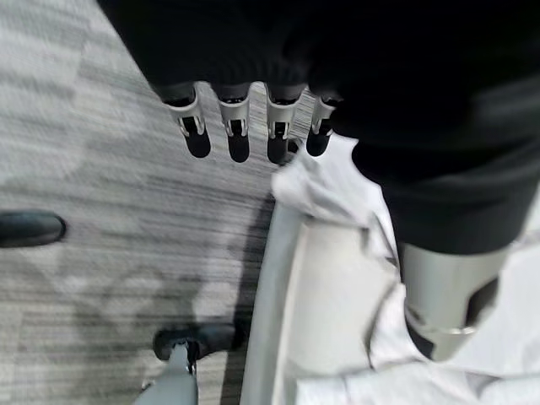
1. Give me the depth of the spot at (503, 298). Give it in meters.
0.247 metres.
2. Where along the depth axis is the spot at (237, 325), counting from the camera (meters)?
0.631 metres.
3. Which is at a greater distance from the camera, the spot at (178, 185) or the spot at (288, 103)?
The spot at (178, 185).
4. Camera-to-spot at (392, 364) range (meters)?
0.271 metres.
